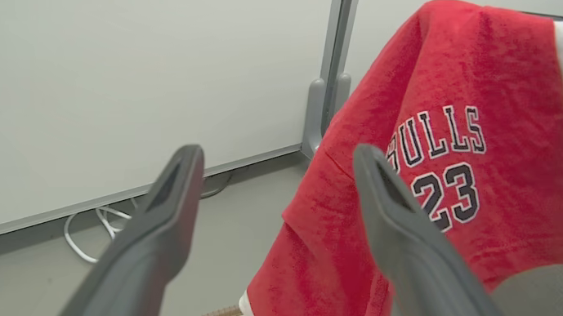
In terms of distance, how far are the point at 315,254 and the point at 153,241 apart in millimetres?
202

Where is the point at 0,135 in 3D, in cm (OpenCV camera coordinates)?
(-41.5, -3.2, 58.5)

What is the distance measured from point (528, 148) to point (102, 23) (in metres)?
0.575

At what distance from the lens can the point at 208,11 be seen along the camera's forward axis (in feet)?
2.134

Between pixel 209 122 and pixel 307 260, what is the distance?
0.546m

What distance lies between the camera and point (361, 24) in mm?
847

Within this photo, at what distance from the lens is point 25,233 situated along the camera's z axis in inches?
29.67

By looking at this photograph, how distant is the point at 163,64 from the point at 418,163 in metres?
0.549

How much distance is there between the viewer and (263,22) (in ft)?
2.352

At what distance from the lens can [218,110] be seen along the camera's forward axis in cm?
77.0

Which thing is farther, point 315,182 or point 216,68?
point 216,68

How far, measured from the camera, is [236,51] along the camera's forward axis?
0.721 meters

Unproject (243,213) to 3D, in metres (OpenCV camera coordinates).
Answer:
(-0.081, 0.117, 0.849)

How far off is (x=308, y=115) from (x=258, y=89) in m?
0.165

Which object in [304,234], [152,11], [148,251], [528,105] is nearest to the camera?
[148,251]

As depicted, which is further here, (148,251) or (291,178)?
(291,178)

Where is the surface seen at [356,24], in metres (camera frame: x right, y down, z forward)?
(0.163, -0.289, 0.842)

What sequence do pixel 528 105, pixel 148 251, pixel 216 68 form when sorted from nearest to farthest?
1. pixel 148 251
2. pixel 528 105
3. pixel 216 68

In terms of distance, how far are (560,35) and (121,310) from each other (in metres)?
0.197

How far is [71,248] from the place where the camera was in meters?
0.733

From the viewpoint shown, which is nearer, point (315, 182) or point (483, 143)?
point (483, 143)

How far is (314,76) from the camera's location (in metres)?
0.858

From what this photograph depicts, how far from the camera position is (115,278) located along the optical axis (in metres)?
0.069
